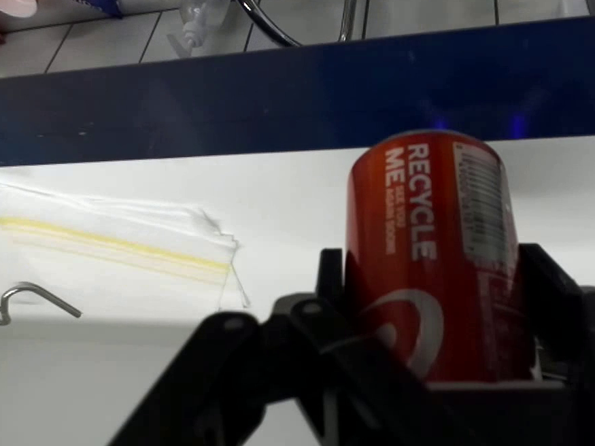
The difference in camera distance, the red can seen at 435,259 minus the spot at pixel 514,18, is -577 millimeters.
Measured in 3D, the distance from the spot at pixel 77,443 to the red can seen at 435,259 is 527 millimeters.
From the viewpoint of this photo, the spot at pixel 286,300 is 133 millimeters away.
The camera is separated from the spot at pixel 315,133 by 232 millimeters.
